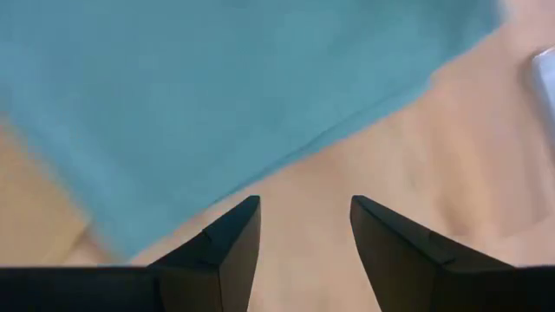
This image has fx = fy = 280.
tool-frame planar gripper move to the cloth at (170, 95) (centimetres; use signs: + is right and up):
-7.0, 3.4
approach-axis distance from the jaw tips to the cloth at (170, 95) (centimetres):
5.9
